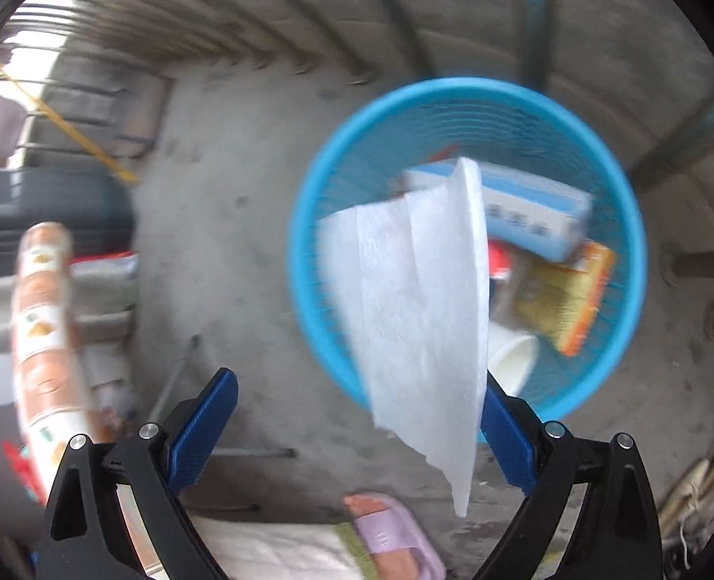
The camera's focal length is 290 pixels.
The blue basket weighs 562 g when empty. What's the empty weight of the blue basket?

The blue basket weighs 562 g when empty.

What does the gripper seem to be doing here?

It seems to be dropping a white tissue or cloth into the blue basket.

Is point (166, 178) more distant from the camera than 0.4 m? Return a boolean.

true

What is the depth value of point (192, 254)? I need it in m. Just the number.

0.644

Would you say point (252, 84) or the blue-and-white box seen at (532, 210) is farther from the camera?

point (252, 84)

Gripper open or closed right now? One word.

Open

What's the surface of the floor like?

It's bare grey concrete with a rough, stained look.

